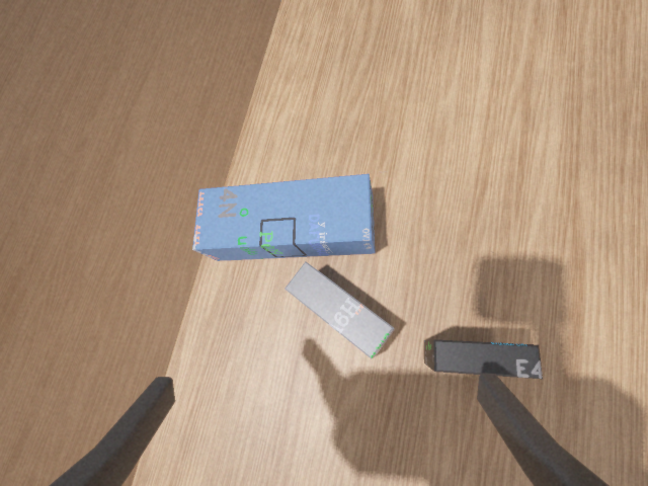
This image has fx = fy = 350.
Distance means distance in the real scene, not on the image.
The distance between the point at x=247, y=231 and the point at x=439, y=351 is 12.2 cm.
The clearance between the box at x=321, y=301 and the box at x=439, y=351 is 1.7 cm.
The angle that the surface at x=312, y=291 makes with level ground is 0 deg.
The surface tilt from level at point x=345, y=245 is 89 deg.
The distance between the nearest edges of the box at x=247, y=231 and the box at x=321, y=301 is 0.9 cm.
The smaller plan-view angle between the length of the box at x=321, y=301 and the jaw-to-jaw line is 39 deg.
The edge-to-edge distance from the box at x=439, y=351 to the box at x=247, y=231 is 5.8 cm.
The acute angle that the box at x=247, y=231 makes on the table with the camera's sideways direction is 0 deg.
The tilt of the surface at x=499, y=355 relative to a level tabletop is 0 deg.
